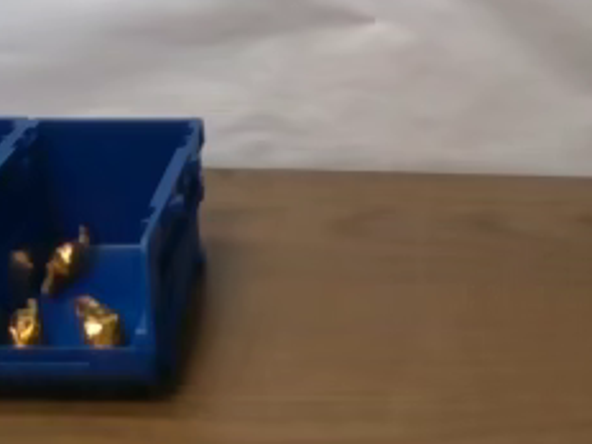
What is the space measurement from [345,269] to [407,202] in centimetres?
10.4

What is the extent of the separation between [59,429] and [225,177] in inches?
11.12

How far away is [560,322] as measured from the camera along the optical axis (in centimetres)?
44.3

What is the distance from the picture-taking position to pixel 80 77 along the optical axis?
60.7 cm

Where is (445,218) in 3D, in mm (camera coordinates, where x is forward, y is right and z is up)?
(560, 102, 2)

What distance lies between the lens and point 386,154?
61.6 cm

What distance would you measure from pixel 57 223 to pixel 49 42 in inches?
6.20

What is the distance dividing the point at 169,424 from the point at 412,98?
0.313 m

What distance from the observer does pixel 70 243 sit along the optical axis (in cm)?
49.6

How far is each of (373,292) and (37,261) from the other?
18.8 centimetres

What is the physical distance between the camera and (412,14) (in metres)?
0.567

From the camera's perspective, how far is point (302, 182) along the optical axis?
613 mm

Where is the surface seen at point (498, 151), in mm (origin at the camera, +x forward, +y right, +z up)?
(607, 150, 51)

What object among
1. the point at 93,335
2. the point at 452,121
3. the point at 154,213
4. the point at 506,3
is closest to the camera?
the point at 154,213

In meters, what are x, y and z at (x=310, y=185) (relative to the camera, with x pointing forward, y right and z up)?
(0.608, 0.012, 0.026)

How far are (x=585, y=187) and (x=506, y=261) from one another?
0.136 meters

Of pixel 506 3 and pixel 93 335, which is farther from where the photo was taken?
pixel 506 3

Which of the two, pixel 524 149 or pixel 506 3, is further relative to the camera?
pixel 524 149

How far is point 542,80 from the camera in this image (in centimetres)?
57.9

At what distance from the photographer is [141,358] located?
1.209 feet

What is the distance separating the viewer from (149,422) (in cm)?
37.7

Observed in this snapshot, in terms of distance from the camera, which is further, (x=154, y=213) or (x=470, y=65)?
(x=470, y=65)

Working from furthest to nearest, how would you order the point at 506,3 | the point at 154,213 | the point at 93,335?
the point at 506,3, the point at 93,335, the point at 154,213
